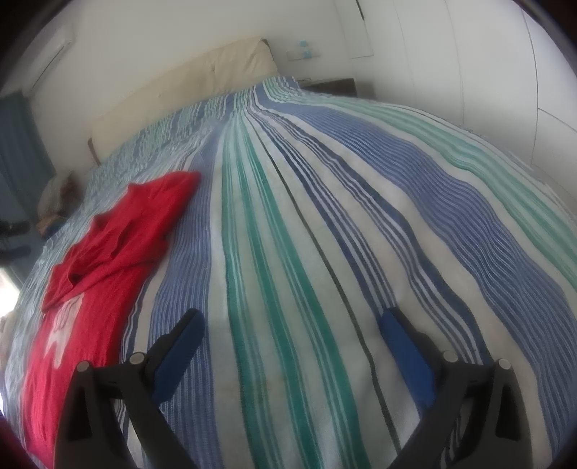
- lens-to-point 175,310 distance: 5.0 inches
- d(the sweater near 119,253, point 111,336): 4.9 inches
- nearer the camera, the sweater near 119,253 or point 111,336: point 111,336
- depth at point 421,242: 4.2 inches
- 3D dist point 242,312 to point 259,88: 54.0 inches
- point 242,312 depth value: 4.4 inches
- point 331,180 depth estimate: 6.6 inches
